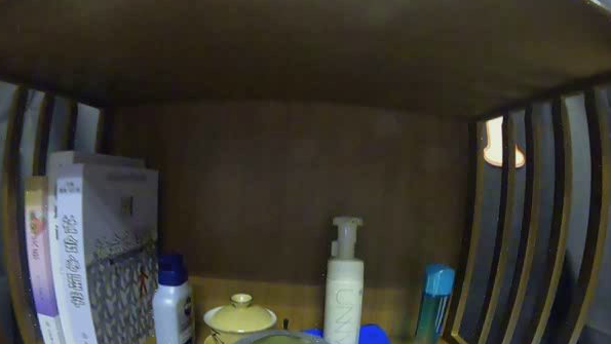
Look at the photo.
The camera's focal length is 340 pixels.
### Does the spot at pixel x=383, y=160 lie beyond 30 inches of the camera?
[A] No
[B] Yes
[A] No

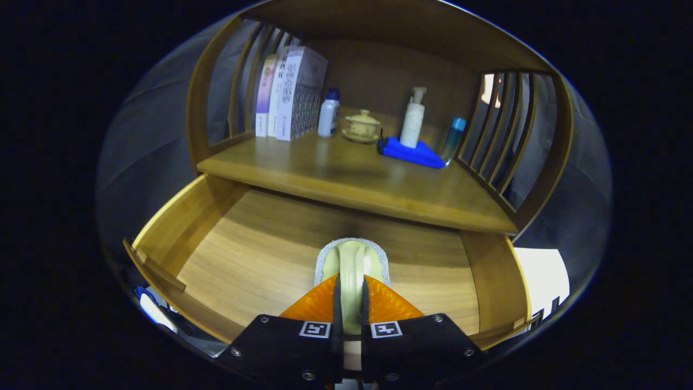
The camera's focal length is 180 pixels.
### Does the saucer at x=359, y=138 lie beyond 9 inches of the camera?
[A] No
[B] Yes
[B] Yes

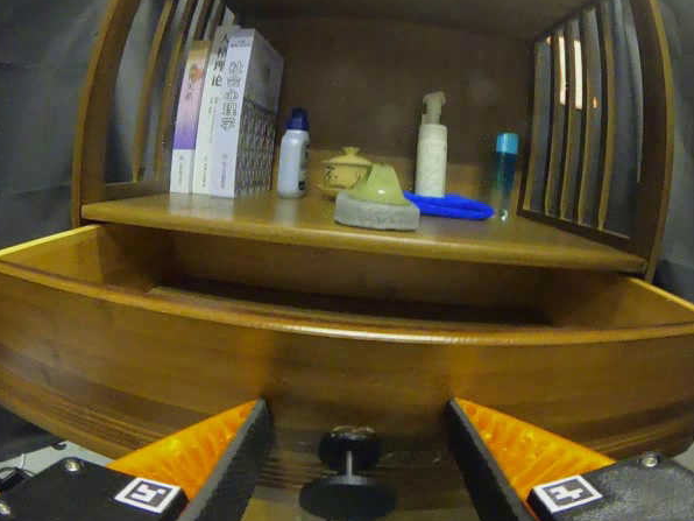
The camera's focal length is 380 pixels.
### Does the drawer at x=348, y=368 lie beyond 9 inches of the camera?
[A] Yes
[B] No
[B] No

